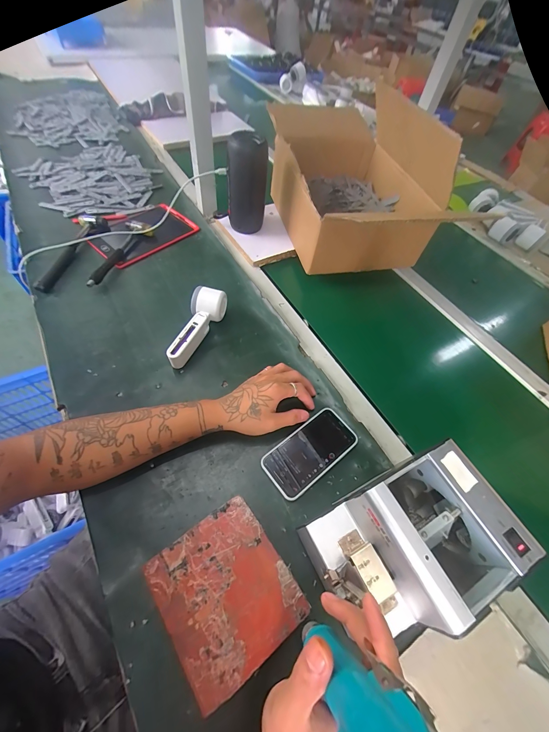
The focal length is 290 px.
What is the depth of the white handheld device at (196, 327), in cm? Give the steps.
Edge pixels: (215, 289), (178, 369)
True span across the view ~ 15.9 cm
Span in the image = sqrt((215 - 178)**2 + (369 - 289)**2) = 88 px
Depth = focal length * true span / span in the image = 290 * 15.9 / 88 = 52.4 cm
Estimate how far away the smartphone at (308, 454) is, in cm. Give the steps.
Edge pixels: (273, 484), (343, 421)
True span across the view ~ 14.3 cm
Span in the image = sqrt((343 - 273)**2 + (484 - 421)**2) = 94 px
Depth = focal length * true span / span in the image = 290 * 14.3 / 94 = 44.1 cm
